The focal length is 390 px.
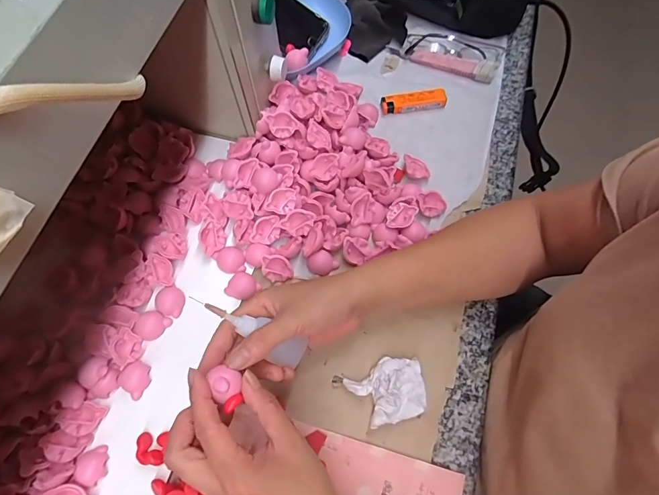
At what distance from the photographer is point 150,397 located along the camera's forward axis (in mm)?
358

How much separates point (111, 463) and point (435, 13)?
0.661 meters

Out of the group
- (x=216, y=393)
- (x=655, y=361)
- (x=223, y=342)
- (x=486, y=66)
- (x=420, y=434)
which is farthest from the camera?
(x=486, y=66)

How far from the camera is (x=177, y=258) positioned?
40.2 cm

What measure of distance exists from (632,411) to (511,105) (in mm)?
400

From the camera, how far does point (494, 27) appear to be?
53.4 cm

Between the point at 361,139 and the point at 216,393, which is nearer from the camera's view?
the point at 216,393

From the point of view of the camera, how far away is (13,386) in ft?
1.118

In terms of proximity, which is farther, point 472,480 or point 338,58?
point 338,58

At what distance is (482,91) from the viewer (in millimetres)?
514

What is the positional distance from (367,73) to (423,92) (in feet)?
0.264

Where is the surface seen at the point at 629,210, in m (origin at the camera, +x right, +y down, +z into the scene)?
(0.205, -0.025, 0.271)

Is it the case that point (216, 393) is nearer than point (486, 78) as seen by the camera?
Yes

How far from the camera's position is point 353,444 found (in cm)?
35.2

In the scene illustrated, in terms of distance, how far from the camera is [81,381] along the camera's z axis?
34.8 cm

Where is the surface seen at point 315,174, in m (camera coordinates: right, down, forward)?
(-0.016, -0.080, 0.435)

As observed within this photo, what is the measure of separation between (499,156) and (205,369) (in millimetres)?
407

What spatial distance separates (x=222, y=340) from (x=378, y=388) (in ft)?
0.484

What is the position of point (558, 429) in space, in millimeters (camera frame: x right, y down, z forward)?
(153, 122, 259)

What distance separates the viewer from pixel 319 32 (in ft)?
1.754

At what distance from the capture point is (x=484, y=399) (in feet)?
1.209

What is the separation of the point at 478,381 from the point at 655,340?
0.569ft

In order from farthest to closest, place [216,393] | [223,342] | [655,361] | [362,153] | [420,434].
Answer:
[362,153]
[420,434]
[223,342]
[216,393]
[655,361]
